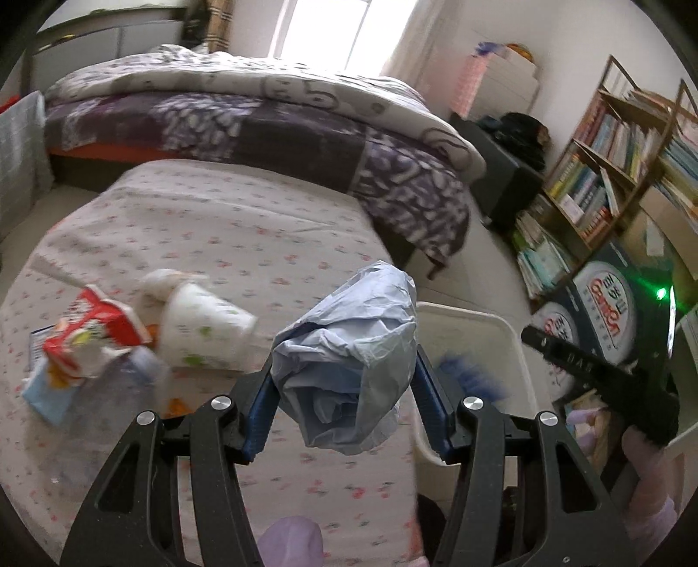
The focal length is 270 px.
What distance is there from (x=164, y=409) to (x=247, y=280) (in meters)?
0.178

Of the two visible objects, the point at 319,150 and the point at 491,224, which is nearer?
the point at 319,150

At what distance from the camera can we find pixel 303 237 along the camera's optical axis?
14.83 inches

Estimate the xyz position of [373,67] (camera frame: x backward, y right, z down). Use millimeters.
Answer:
(-1822, 216, -1954)

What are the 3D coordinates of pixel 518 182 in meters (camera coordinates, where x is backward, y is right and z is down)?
(-0.988, 0.777, -0.473)

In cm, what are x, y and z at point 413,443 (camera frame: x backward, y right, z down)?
(-23.8, 6.6, 16.2)

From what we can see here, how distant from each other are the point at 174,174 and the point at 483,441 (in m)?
0.553

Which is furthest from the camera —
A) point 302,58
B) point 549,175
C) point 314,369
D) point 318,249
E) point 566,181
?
point 302,58

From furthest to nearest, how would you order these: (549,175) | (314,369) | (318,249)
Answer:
(549,175)
(318,249)
(314,369)

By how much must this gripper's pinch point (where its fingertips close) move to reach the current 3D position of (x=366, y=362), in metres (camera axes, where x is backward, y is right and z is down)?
(0.048, 0.006, -0.011)

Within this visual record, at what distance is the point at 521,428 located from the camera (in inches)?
2.65

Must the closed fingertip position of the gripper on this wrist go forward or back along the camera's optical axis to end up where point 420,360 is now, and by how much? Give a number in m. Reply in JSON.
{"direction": "back", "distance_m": 0.027}

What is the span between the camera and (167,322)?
19.5cm

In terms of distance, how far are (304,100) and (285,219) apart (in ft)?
1.272

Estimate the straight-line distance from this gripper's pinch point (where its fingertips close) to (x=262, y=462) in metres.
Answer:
0.153

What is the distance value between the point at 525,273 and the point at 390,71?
199.6cm

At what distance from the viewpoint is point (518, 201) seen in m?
1.053

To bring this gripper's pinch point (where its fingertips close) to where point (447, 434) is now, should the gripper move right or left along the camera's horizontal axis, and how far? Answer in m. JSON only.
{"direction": "right", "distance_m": 0.030}

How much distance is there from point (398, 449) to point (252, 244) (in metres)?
0.303

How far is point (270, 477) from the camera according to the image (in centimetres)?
18.3

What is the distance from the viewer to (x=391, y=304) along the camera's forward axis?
10.3 centimetres

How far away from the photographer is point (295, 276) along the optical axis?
0.332m

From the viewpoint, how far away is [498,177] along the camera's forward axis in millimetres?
1113

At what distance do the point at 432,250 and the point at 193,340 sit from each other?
1.635ft

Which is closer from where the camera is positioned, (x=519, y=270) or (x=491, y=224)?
(x=519, y=270)

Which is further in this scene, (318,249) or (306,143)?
(306,143)

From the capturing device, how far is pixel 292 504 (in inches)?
6.74
